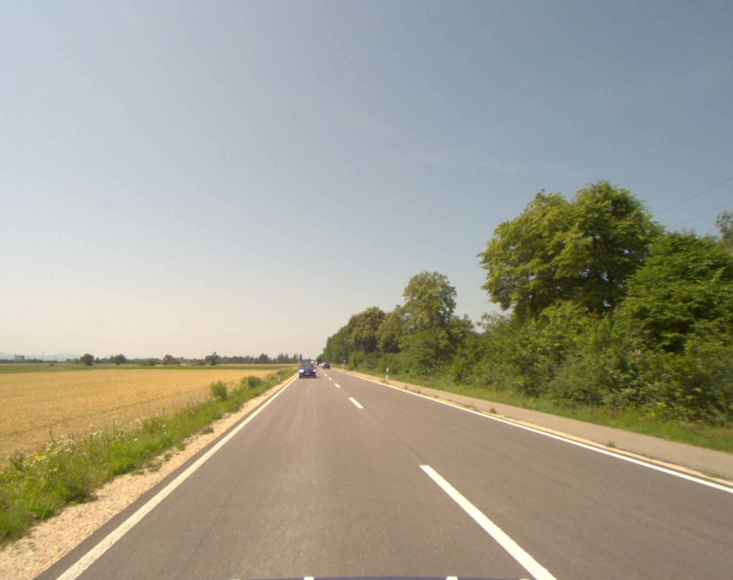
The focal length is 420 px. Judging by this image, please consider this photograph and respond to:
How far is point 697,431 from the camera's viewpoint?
33.0ft

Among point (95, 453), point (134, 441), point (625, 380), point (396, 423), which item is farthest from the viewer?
point (625, 380)

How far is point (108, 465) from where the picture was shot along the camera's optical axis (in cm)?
620

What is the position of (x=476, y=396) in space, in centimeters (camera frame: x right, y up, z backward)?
(560, -569, -2253)

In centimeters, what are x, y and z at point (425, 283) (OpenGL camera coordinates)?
(673, 43, -5410)

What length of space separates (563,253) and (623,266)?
3034 millimetres

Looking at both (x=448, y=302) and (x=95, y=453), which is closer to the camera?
(x=95, y=453)

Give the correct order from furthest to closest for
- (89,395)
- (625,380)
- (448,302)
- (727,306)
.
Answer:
(448,302) > (89,395) > (727,306) > (625,380)

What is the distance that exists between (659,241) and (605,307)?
4.40 m

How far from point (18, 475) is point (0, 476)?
0.33 meters

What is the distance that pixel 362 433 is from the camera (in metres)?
9.27

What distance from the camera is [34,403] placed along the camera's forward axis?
55.4ft

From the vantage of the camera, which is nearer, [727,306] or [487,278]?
[727,306]

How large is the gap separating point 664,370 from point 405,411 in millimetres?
6995

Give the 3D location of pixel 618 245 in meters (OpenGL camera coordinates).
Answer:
(11.02, 1.71, -21.35)

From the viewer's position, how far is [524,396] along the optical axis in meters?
20.2

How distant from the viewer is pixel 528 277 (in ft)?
70.9

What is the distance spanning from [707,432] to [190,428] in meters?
12.4

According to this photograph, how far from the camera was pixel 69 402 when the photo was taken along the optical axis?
56.8ft

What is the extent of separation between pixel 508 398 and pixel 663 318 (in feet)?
21.7

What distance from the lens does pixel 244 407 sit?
1581 centimetres

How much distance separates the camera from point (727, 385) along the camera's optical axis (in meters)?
11.0

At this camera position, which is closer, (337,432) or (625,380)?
(337,432)
